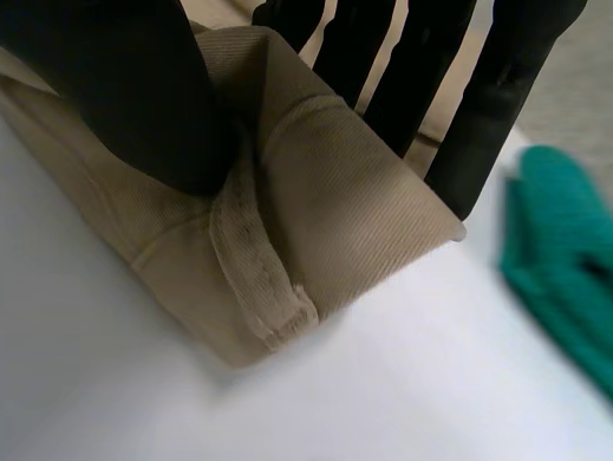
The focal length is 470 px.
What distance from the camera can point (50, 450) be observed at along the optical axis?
96 millimetres

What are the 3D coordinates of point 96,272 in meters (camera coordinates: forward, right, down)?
(0.118, -0.053, 0.011)

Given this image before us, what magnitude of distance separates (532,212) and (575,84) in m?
0.386

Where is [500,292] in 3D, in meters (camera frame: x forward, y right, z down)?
(0.277, 0.115, 0.037)

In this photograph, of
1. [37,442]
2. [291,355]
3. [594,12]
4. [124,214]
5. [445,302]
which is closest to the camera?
[37,442]

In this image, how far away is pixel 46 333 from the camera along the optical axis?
0.107 m

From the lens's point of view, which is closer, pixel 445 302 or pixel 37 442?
pixel 37 442

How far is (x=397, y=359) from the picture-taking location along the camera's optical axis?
7.19 inches

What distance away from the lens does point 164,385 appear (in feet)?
0.389

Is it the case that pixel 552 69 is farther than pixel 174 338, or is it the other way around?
pixel 552 69

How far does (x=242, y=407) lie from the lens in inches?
5.09

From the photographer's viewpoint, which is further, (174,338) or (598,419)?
(598,419)

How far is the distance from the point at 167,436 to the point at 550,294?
0.723ft

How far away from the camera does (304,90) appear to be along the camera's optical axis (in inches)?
4.12

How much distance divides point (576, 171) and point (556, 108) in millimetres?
315

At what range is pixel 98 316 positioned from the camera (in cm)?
11.7

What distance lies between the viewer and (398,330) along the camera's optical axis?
19.4 centimetres

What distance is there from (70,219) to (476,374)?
7.12 inches

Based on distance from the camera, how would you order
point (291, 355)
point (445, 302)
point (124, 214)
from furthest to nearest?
point (445, 302) → point (291, 355) → point (124, 214)

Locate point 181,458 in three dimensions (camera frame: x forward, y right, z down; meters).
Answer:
(0.112, -0.030, 0.054)

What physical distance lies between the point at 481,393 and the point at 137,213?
0.554 ft

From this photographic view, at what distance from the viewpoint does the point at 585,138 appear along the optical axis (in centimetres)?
60.4
